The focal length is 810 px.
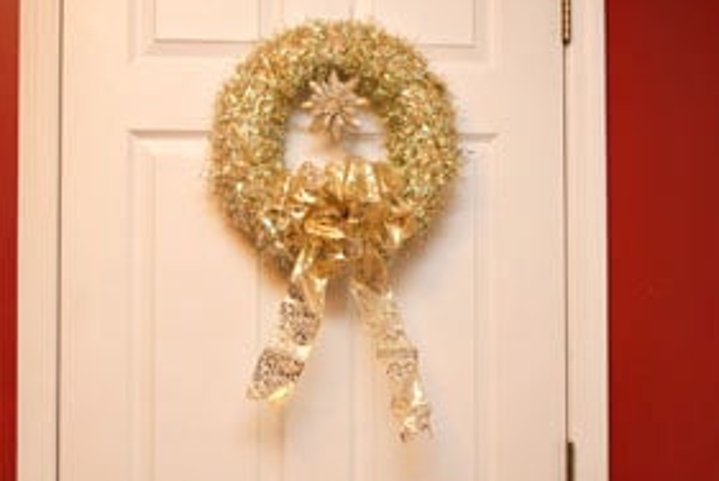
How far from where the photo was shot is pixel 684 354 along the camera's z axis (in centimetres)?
135

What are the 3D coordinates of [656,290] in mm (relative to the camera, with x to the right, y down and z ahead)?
(502, 84, 1344)

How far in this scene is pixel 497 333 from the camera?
133 cm

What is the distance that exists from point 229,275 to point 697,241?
787 millimetres

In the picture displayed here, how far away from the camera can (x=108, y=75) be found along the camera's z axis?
1311 mm

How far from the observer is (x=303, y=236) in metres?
1.24

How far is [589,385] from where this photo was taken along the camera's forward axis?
4.34 feet

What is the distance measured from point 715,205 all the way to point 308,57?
0.73 meters

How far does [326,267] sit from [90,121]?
0.45 m

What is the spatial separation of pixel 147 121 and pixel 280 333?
41 cm

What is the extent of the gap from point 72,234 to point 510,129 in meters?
0.73

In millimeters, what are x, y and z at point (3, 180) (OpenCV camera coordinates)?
(-567, -97, 1307)

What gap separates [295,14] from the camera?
132cm

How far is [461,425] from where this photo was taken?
4.37 ft

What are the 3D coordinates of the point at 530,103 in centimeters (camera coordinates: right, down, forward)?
(29, -23, 134)

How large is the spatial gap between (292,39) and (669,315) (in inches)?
30.5

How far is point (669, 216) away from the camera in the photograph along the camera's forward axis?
4.42ft

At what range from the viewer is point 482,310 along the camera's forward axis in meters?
1.33
